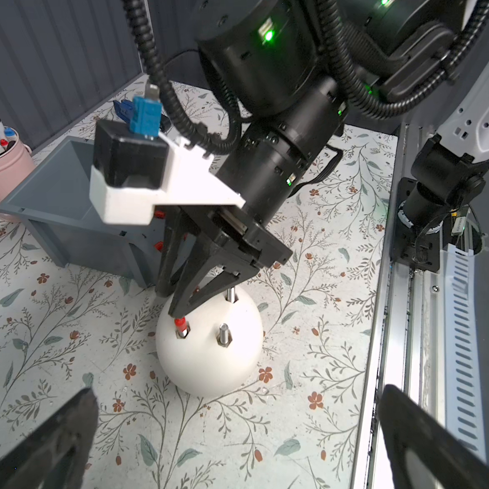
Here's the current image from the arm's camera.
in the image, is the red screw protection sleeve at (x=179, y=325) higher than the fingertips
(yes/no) yes
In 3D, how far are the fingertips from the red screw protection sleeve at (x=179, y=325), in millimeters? approximately 163 millimeters
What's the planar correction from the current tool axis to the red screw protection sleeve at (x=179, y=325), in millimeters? left 48 millimeters, down 87 millimeters
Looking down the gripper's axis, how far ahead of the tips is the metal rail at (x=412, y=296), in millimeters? approximately 281 millimeters
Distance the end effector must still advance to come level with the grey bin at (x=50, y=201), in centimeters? approximately 33.6 centimeters
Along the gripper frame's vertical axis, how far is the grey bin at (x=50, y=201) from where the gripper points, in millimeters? down 49 millimeters
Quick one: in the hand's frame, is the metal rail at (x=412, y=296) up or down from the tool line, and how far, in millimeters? down 172 millimeters
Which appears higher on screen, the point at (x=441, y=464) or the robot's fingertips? the robot's fingertips
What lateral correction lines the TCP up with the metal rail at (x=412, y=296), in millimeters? right 270 millimeters
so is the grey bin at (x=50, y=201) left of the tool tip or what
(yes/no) yes
